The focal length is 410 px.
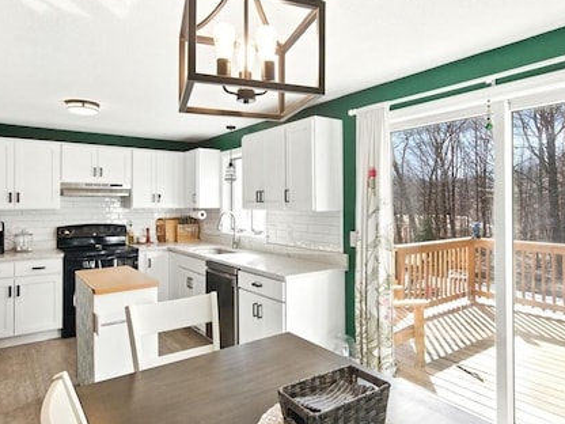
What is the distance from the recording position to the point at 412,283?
304 cm

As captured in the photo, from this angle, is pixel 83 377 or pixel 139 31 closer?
pixel 139 31

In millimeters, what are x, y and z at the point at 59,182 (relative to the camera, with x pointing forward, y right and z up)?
(4767, -2548, 339)

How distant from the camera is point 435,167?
287cm

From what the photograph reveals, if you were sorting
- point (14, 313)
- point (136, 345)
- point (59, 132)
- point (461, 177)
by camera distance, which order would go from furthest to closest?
1. point (59, 132)
2. point (14, 313)
3. point (461, 177)
4. point (136, 345)

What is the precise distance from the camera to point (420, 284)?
299 centimetres

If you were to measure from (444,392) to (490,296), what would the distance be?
0.82 m

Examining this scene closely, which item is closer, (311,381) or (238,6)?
(311,381)

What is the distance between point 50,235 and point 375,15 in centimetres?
463

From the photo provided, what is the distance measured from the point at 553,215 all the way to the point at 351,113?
62.4 inches

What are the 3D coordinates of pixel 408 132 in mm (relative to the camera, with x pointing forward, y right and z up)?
(3045, 955, 602)

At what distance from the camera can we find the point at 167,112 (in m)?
4.08

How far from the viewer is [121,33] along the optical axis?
2.22 meters

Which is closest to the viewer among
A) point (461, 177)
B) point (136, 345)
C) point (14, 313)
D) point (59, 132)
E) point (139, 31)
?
point (136, 345)

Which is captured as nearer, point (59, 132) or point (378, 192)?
point (378, 192)

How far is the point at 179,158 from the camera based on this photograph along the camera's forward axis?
5.60m

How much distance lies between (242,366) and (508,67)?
2143 mm

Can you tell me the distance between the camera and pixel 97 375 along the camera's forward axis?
8.93 feet

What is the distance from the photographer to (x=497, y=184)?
2.40 m

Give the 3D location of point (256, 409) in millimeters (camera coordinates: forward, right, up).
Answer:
(1321, -82, -630)

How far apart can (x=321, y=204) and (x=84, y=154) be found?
3147 mm

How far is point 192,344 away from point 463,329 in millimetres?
2770

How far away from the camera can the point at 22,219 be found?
4.85m
